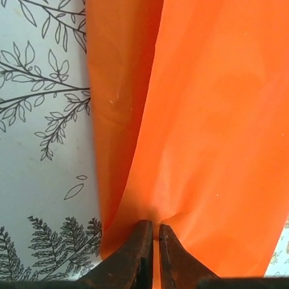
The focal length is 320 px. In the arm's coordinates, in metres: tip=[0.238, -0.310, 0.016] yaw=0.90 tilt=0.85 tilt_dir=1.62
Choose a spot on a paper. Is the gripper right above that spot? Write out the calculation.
Paper: pixel (235, 116)
Spot straight below the gripper: (153, 228)
Gap right in the image ≈ 0.055 m
Gap up in the image ≈ 0.049 m
Image right, in the arm's axes = (cos(yaw), sin(yaw)) = (cos(0.90), sin(0.90)) = (0.622, 0.783)
Image up, in the arm's axes = (-sin(yaw), cos(yaw)) = (-0.783, 0.622)
Move = gap right × image right + gap up × image up = 0.055 × (0.622, 0.783) + 0.049 × (-0.783, 0.622) = (-0.004, 0.074) m
Goal = tip + move = (0.238, -0.310) + (-0.004, 0.074) = (0.234, -0.236) m
Distance to move = √((-0.004)² + 0.074²) = 0.074 m
Lined up (within 0.02 m)? 0.074 ≥ 0.02, so no
